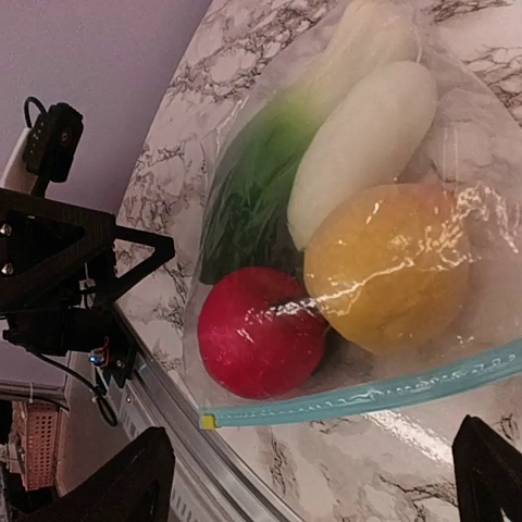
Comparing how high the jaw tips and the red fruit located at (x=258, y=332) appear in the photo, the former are lower.
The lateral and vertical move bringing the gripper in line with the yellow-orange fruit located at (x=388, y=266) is 1 in to the right and 1 in up.
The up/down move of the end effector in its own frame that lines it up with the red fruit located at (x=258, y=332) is 1 in down.
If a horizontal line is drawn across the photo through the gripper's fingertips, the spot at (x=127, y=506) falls below it.
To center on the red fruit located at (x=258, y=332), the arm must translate left.
